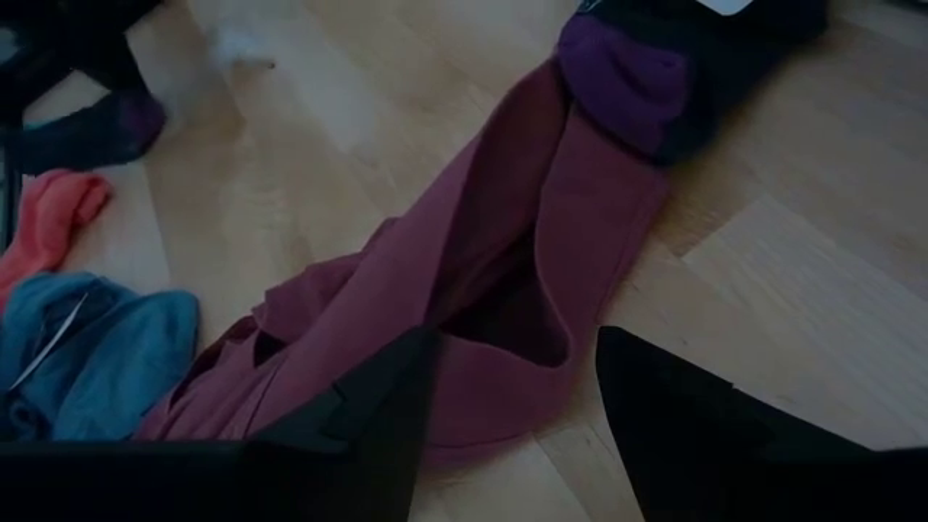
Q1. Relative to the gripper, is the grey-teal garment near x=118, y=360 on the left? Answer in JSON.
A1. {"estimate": true}

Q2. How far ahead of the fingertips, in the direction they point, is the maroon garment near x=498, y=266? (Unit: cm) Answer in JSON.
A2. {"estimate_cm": 6.8}

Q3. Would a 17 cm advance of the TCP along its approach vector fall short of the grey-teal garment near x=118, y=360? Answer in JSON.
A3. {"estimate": false}

